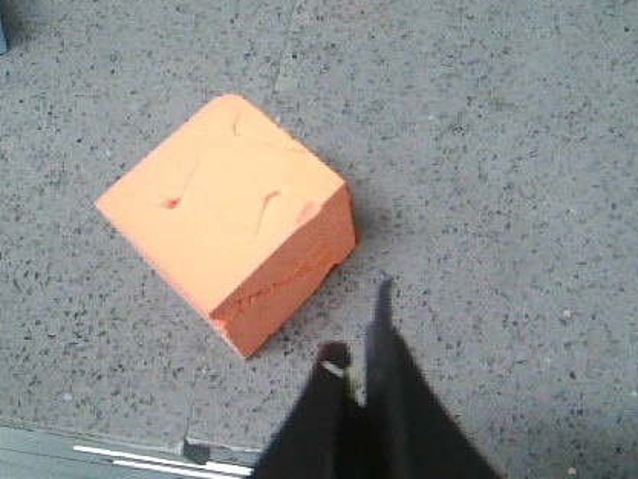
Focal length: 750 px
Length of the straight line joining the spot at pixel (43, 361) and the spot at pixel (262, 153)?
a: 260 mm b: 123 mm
b: 123 mm
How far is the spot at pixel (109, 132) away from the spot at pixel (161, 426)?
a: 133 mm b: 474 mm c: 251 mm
a: 133 mm
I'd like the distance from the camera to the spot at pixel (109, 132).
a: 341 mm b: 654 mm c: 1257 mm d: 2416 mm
a: 341 mm
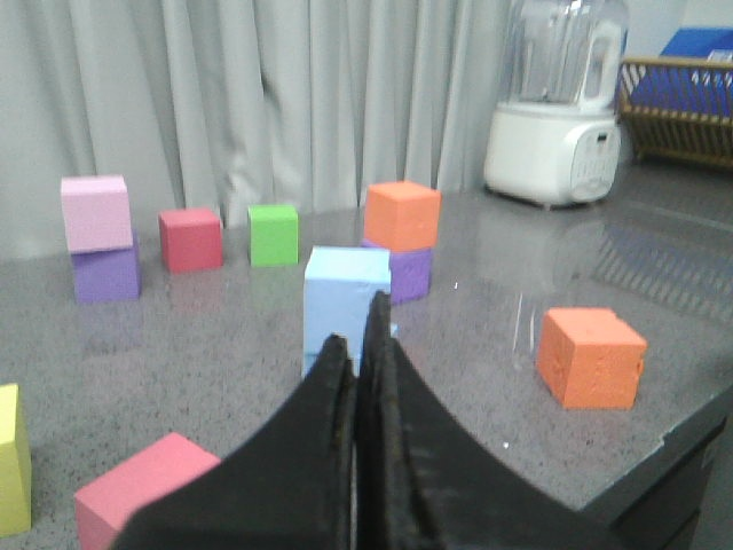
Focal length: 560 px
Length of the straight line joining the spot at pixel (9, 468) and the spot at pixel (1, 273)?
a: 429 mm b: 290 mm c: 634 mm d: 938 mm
a: 429 mm
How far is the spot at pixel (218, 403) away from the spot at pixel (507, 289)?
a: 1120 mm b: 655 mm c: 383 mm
c: 383 mm
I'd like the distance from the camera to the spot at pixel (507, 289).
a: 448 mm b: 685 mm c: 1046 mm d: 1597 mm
b: 685 mm
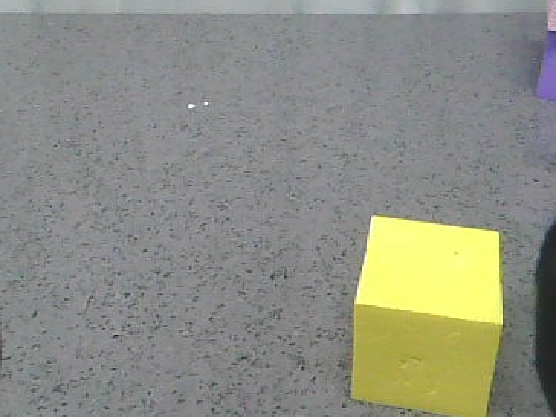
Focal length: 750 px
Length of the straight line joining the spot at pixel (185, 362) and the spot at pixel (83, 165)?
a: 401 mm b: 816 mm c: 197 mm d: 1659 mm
c: 197 mm
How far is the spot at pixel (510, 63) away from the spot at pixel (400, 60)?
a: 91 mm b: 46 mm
a: 91 mm
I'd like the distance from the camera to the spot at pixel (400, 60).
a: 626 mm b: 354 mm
a: 626 mm
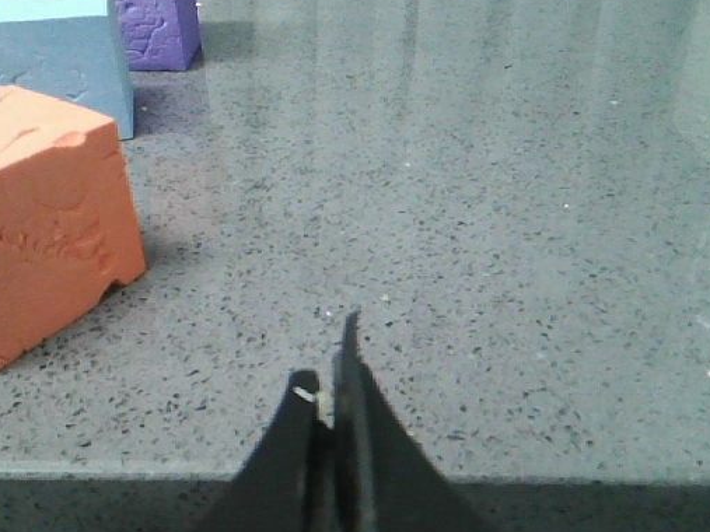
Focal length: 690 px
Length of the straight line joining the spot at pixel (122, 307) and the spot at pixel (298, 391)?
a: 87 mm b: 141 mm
b: 141 mm
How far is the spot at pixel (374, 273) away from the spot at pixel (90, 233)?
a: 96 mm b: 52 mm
a: 96 mm
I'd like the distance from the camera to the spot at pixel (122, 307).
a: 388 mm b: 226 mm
b: 226 mm
